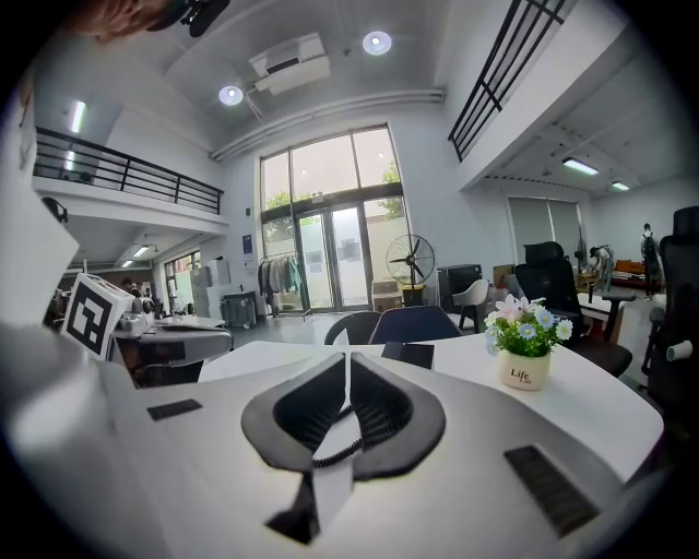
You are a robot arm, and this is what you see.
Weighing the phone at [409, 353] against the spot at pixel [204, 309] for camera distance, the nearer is the phone at [409, 353].
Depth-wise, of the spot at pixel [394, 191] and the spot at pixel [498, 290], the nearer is the spot at pixel [498, 290].
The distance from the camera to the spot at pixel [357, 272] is 3.54m.
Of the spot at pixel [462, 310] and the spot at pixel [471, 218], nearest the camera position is the spot at pixel [462, 310].
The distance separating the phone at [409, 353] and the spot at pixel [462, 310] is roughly 1.09m.
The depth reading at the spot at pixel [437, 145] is 2.76m.
